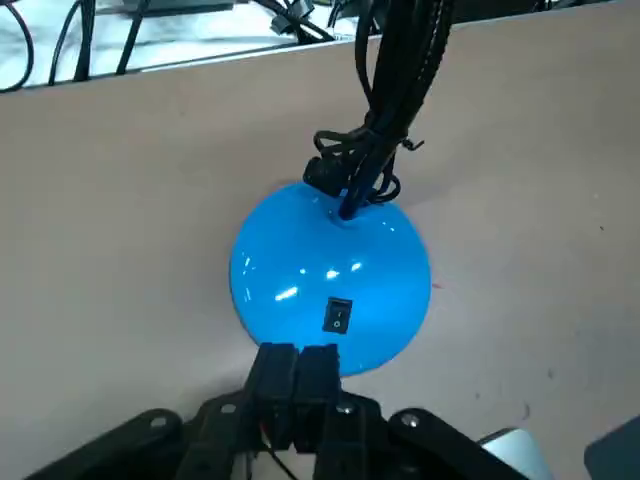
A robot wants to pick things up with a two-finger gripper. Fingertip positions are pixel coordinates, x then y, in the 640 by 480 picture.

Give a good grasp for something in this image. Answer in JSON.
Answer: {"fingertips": [[303, 316], [360, 328]]}

